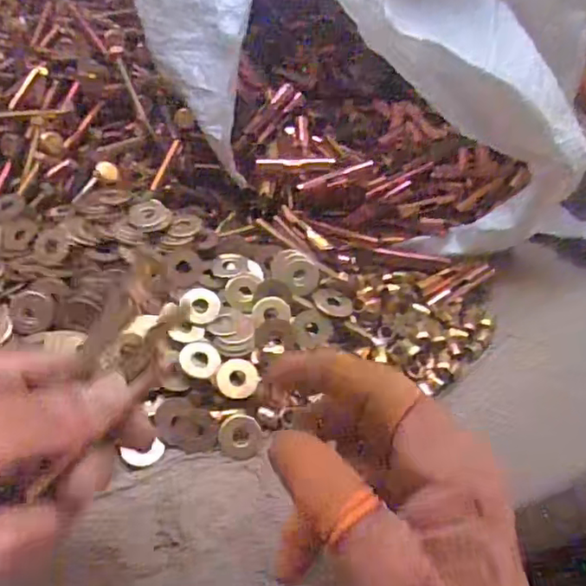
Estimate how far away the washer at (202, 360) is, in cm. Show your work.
Opposite edges: (178, 360), (221, 360)
Actual size ≈ 2.2 cm
Size in the image = 221 - 178 = 43 px
Focal length ≈ 600 px
Distance from the camera = focal length · actual size / size in the image = 600 · 2.2 / 43 = 30.7 cm
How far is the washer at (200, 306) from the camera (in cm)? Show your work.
Opposite edges: (180, 302), (221, 302)
Actual size ≈ 2.2 cm
Size in the image = 221 - 180 = 41 px
Distance from the camera = focal length · actual size / size in the image = 600 · 2.2 / 41 = 32.2 cm
